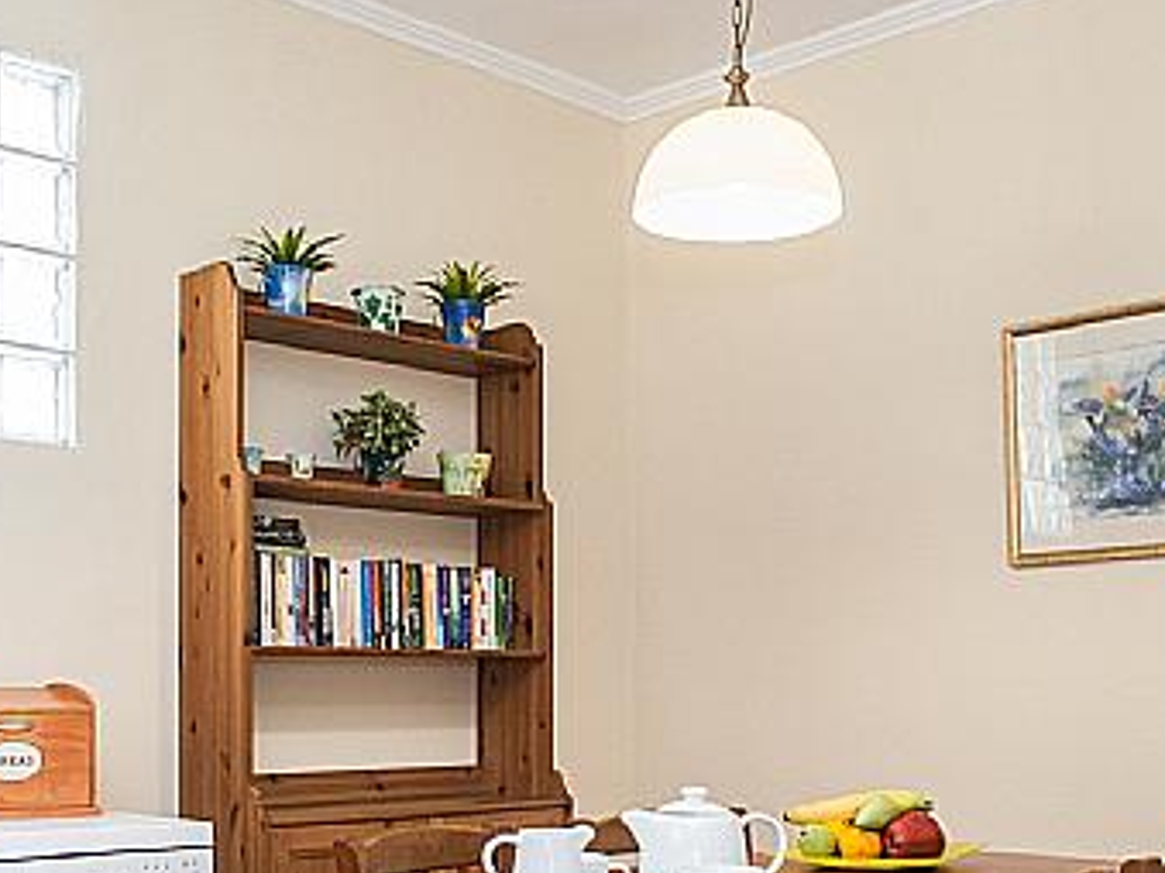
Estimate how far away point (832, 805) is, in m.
2.999
